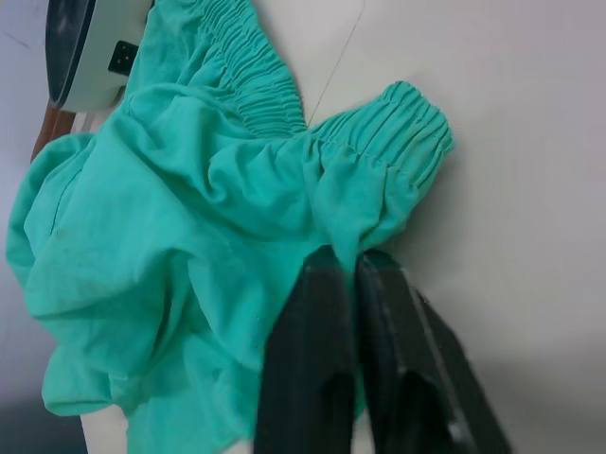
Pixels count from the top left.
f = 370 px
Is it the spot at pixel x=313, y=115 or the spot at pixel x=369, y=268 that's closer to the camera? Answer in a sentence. Of the spot at pixel x=313, y=115 and the spot at pixel x=369, y=268, nearest the camera position is the spot at pixel x=369, y=268.
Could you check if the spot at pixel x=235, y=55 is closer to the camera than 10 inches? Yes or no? Yes.
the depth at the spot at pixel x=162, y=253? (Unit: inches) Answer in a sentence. From the viewpoint of this photo, the spot at pixel x=162, y=253 is 4.3 inches away.
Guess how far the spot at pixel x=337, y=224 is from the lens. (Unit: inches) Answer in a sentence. Looking through the camera, the spot at pixel x=337, y=224 is about 3.5 inches away.
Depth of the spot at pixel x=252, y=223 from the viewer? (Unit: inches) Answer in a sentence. Relative to the camera, the spot at pixel x=252, y=223 sits at a depth of 4.5 inches.
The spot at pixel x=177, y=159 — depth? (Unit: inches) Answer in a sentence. From the lens, the spot at pixel x=177, y=159 is about 4.9 inches away.
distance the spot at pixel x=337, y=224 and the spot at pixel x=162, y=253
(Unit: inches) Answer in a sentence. The distance of the spot at pixel x=337, y=224 from the spot at pixel x=162, y=253 is about 2.1 inches.
